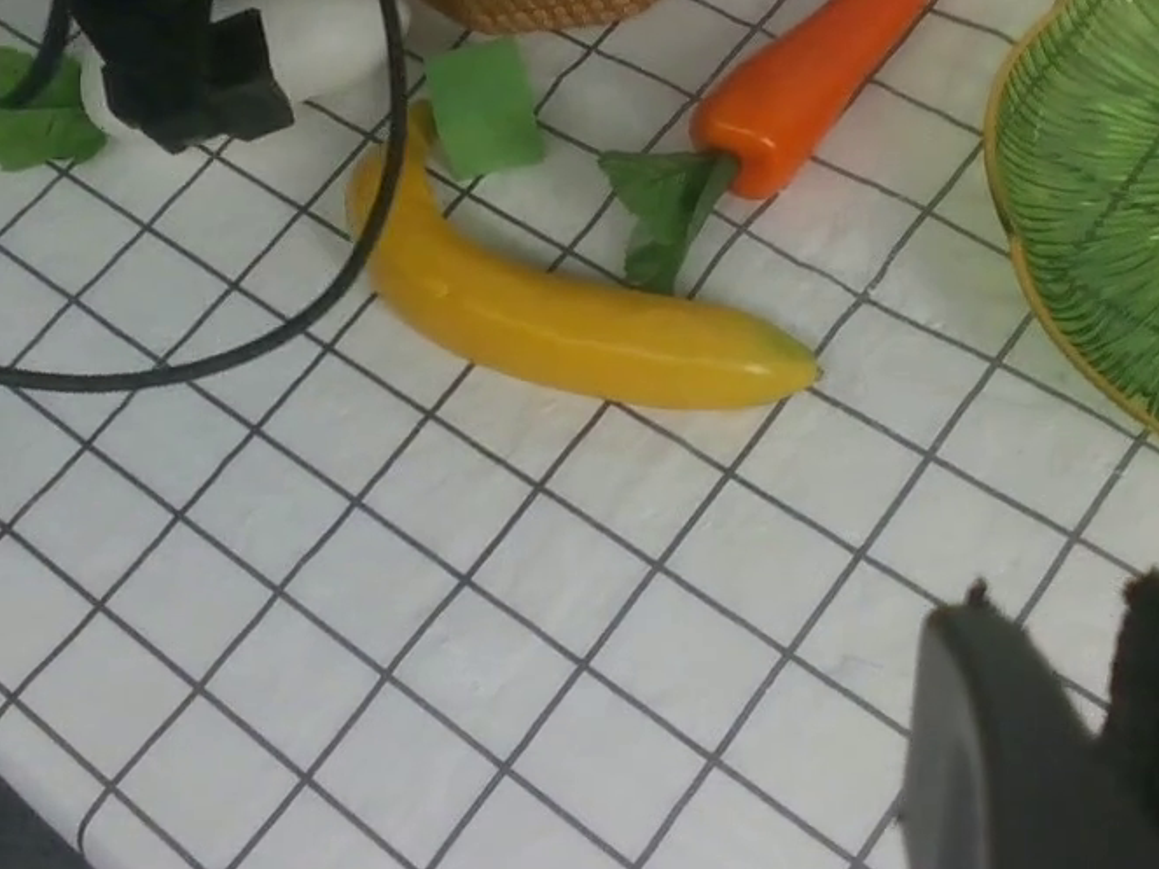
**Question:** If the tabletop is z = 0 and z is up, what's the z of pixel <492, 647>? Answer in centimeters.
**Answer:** 0.0 cm

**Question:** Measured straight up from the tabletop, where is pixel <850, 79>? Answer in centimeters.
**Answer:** 2.1 cm

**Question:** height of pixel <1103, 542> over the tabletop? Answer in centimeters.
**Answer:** 0.0 cm

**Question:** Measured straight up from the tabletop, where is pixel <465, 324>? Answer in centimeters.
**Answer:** 2.5 cm

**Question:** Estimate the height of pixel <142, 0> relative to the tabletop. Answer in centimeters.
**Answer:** 12.8 cm

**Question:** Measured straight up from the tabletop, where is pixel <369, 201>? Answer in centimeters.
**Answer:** 2.7 cm

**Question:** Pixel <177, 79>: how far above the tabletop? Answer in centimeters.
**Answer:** 11.8 cm

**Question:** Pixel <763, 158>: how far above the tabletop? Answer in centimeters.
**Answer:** 2.4 cm

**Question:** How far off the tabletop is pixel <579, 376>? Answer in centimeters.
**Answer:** 1.7 cm

